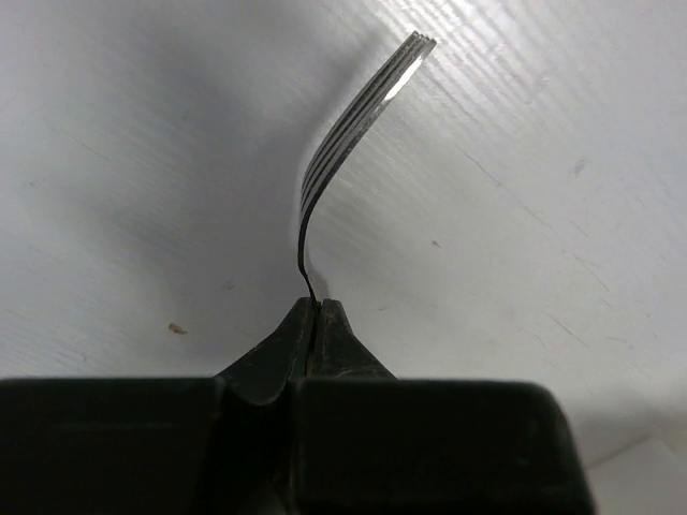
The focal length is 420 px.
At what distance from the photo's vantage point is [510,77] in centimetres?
12.1

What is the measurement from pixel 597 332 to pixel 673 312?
0.103 ft

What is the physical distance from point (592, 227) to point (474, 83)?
7.1 centimetres

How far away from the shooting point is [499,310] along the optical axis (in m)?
0.17

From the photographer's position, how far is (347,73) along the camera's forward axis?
4.60 inches

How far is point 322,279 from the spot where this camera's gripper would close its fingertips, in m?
0.01

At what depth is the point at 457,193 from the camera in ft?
0.46

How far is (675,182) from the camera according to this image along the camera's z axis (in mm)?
142

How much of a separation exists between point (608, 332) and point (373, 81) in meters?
0.15

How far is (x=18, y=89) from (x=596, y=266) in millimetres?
197

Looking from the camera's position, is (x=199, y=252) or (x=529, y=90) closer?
(x=529, y=90)

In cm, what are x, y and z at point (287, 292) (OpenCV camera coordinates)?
(-1.8, 1.1, 15.5)

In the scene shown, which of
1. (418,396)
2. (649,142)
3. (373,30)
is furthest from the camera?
(649,142)

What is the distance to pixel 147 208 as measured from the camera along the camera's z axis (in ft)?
0.44

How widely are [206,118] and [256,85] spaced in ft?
0.06

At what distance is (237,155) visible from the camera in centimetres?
12.7

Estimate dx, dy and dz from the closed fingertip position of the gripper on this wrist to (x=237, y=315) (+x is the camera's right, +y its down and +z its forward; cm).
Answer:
(-3.1, 0.4, 0.9)

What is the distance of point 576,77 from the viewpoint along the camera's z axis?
0.400 ft

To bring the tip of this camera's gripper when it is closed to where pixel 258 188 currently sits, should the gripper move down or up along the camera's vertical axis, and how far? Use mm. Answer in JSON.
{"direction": "up", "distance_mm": 40}

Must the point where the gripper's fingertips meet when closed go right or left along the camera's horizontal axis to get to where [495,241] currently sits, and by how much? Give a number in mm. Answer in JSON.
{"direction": "right", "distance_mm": 62}

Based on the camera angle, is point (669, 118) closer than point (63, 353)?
Yes

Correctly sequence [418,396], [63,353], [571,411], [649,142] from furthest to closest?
[571,411] → [63,353] → [649,142] → [418,396]

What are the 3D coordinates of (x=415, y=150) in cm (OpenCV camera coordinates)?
(2.5, -3.4, 13.0)

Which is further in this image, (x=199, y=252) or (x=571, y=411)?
(x=571, y=411)

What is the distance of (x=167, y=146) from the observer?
4.88 inches

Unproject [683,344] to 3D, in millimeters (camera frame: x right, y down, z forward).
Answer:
(154, 37, 185)

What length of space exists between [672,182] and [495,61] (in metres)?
0.08
